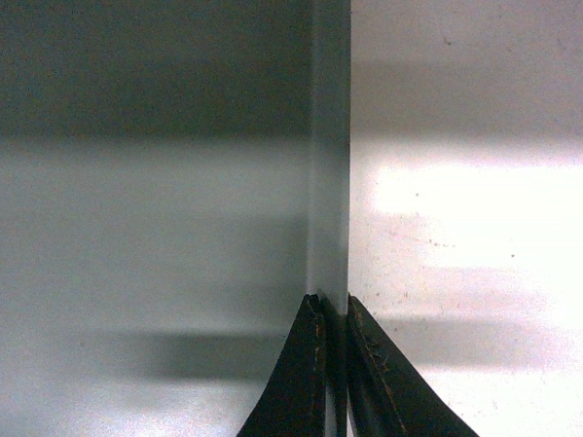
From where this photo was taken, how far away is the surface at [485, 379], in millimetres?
From where the picture was taken, the surface at [485, 379] is about 108 mm away.
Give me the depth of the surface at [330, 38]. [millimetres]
The camera sees the surface at [330, 38] at a depth of 112 mm.
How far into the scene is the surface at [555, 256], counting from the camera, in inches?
The surface at [555, 256] lies at roughly 4 in from the camera.
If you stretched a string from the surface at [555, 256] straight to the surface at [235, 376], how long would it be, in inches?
Measured point to point, the surface at [555, 256] and the surface at [235, 376] are 4 in apart.
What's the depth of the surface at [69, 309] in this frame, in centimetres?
The depth of the surface at [69, 309] is 11 cm.
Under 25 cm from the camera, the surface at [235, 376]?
Yes.
